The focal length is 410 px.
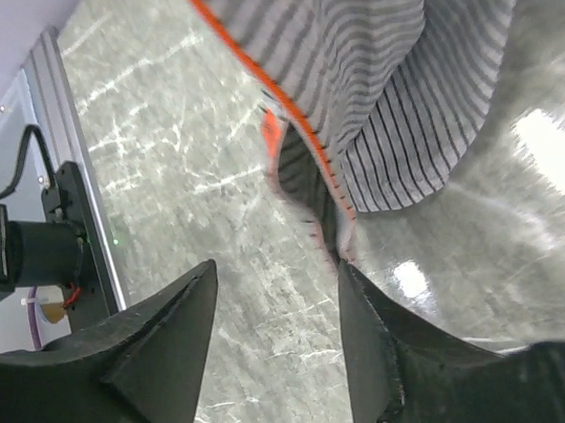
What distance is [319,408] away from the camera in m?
0.26

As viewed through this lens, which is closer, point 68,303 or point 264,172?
point 264,172

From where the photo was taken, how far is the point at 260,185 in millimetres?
300

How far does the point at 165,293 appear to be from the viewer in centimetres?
11.2

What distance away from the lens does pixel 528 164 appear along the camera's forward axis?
0.659 feet

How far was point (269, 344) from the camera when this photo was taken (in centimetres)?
28.3

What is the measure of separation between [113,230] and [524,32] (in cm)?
36.6

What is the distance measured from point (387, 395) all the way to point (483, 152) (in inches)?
7.01

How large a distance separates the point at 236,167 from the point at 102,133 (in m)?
0.20

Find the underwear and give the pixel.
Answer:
[397,78]

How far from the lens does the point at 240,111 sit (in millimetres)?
318

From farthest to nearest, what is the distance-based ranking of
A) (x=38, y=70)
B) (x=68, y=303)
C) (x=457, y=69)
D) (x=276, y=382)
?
(x=38, y=70) → (x=68, y=303) → (x=276, y=382) → (x=457, y=69)

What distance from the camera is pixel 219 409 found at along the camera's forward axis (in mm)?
304

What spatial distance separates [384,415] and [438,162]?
17.5 cm

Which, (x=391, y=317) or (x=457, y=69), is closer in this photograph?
(x=391, y=317)

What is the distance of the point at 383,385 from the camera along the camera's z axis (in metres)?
0.07

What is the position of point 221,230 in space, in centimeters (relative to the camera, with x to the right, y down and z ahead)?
(-4.7, 1.5, 31.9)

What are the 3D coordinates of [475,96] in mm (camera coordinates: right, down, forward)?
(100, -60, 212)
